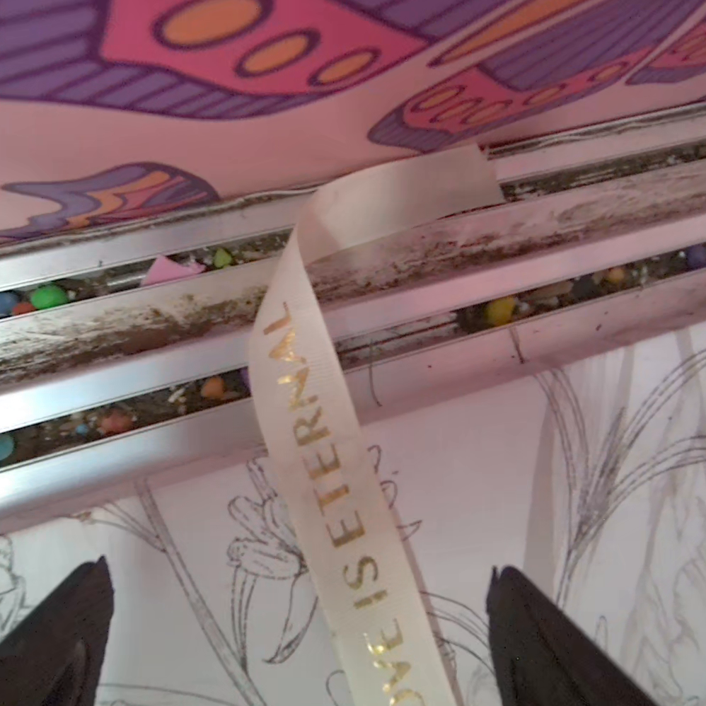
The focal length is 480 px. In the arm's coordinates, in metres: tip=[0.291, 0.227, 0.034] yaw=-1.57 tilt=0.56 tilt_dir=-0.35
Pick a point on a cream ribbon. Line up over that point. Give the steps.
Cream ribbon: pixel (305, 423)
Where the gripper would land: (269, 544)
Gap right in the picture ≈ 0.010 m
Gap up in the picture ≈ 0.028 m
Picture right, in the arm's axes = (cos(yaw), sin(yaw)) = (cos(-1.57), sin(-1.57)) = (0.001, -1.000)
Picture up, in the arm's axes = (-sin(yaw), cos(yaw)) = (1.000, 0.001)
Move = gap right × picture right + gap up × picture up = 0.010 × (0.001, -1.000) + 0.028 × (1.000, 0.001) = (0.028, -0.010) m
New position = tip + move = (0.291, 0.227) + (0.028, -0.010) = (0.319, 0.217) m
Length of the move = √(0.028² + (-0.010)²) = 0.030 m
Lined up already (within 0.02 m)? 0.030 ≥ 0.02, so no
